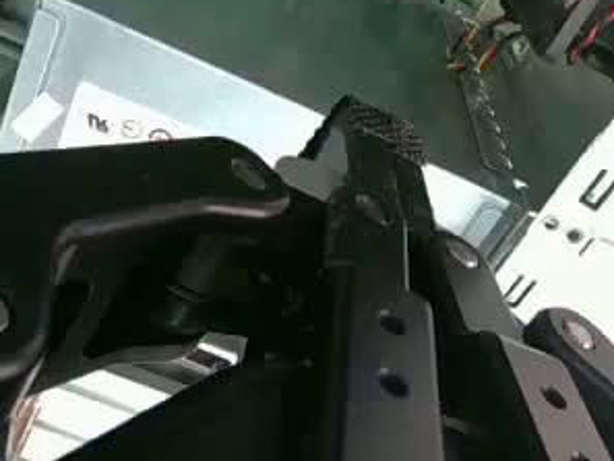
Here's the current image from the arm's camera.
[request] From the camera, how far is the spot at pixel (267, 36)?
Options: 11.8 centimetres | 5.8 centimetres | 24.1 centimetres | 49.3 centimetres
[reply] 24.1 centimetres
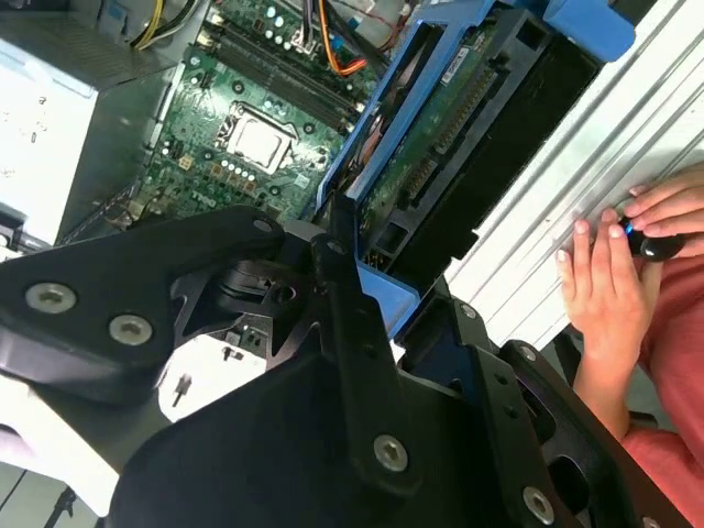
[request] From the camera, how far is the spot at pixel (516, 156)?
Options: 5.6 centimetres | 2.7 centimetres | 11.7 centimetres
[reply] 11.7 centimetres
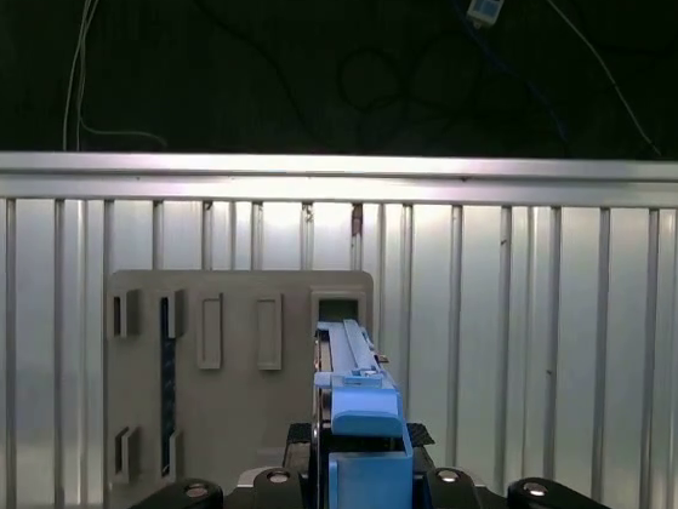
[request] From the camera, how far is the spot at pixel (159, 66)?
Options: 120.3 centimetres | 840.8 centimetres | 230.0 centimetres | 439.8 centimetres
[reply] 120.3 centimetres
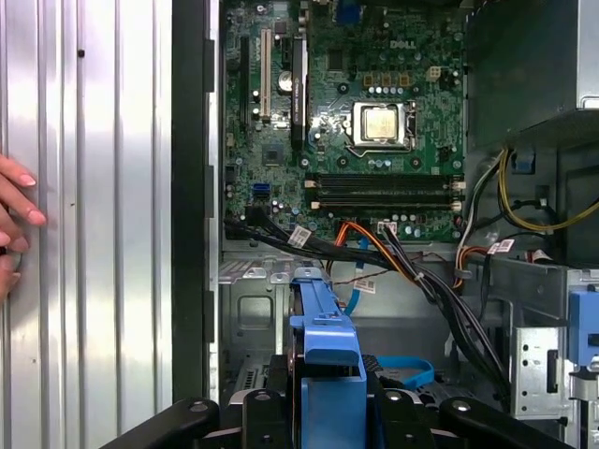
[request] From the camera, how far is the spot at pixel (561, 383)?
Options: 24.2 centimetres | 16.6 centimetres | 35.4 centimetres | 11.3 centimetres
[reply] 24.2 centimetres
